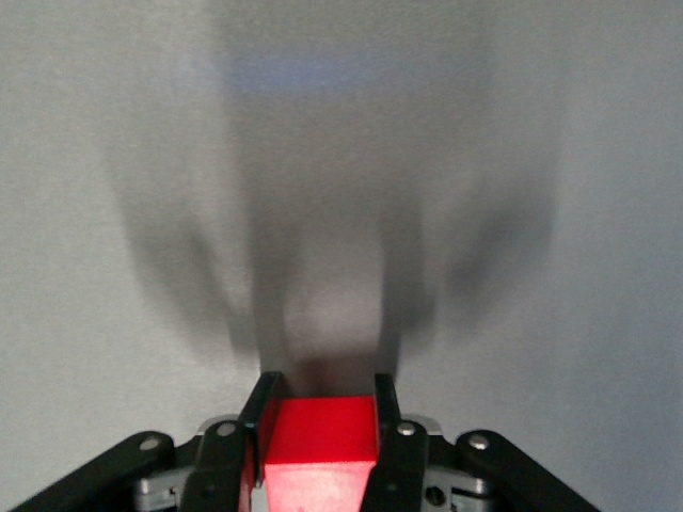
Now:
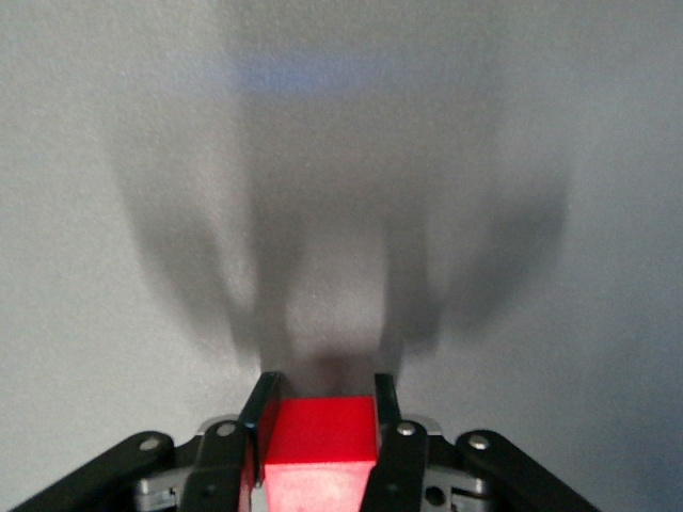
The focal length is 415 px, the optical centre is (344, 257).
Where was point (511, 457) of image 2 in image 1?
on the gripper
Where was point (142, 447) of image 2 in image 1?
on the gripper
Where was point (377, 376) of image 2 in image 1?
on the gripper
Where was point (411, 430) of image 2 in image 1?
on the gripper
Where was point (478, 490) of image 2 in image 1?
on the gripper
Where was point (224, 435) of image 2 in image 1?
on the gripper
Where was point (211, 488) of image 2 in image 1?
on the gripper
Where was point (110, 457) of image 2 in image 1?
on the gripper
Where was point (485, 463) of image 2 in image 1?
on the gripper
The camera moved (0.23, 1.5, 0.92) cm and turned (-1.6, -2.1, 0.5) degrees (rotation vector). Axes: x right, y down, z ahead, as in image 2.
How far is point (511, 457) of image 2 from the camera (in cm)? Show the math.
In image 1: it moves with the camera, so can't triangulate
Estimated depth ≈ 10.1 cm
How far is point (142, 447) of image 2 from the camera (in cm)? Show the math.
In image 1: it moves with the camera, so can't triangulate
Estimated depth ≈ 10.6 cm
